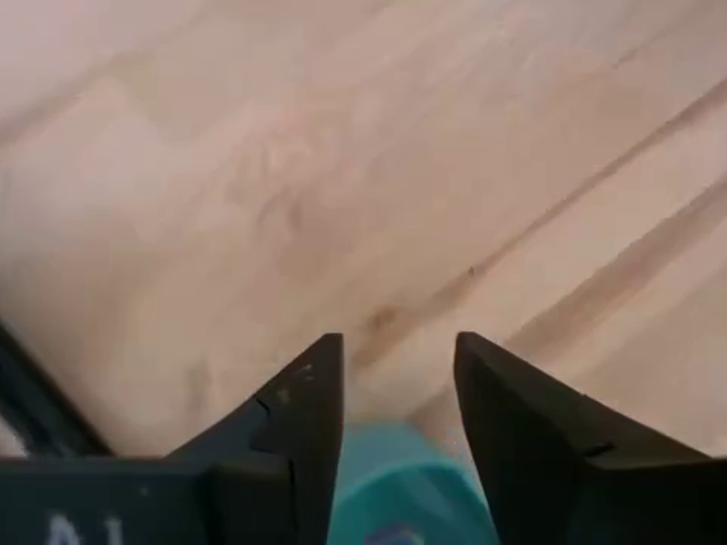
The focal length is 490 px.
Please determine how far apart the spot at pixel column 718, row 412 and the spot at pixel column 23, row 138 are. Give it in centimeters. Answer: 44
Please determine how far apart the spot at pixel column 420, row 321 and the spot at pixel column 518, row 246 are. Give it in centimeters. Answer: 7
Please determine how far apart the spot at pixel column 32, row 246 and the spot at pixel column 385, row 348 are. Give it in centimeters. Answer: 19
